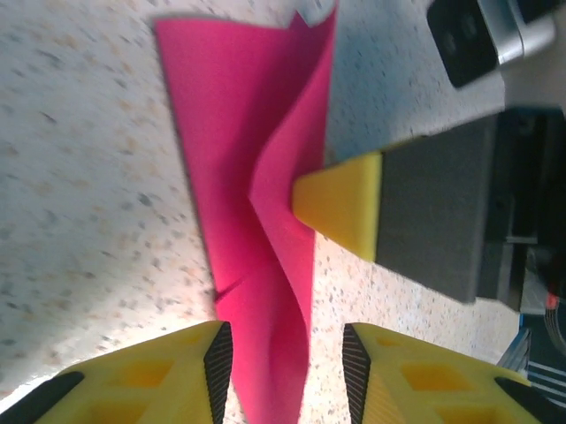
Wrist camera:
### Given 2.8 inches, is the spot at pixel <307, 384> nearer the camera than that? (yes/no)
no

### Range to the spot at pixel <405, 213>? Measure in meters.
0.107 meters

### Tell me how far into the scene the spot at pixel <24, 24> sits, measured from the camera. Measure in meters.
0.087 meters

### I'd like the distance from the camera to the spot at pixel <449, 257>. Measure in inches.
4.1 inches

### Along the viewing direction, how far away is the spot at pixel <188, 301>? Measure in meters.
0.126 meters

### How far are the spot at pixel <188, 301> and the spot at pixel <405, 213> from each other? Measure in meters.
0.082 meters

